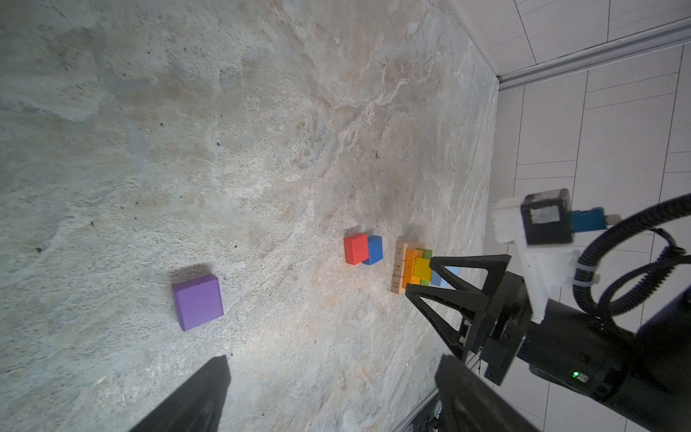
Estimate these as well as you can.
(1) Scanning the image right to left, which of the blue cube at (373, 240) or the purple cube at (198, 294) would the arm reach last?
A. the purple cube
B. the blue cube
Solution: A.
(2) To focus on the purple cube at (198, 294) instead of the blue cube at (373, 240), should a photographer set the lens farther or nearer?
A. nearer
B. farther
Solution: A.
(3) When the gripper slides sideways to push the purple cube at (198, 294), which side of the gripper leads, right or left, from the camera's view?
A. left
B. right
Solution: A.
(4) By the rule that equal-sized things look smaller with distance, which of two equal-sized objects at these positions would seem smallest, the purple cube at (198, 294) or the blue cube at (373, 240)?
A. the blue cube
B. the purple cube
Solution: A.
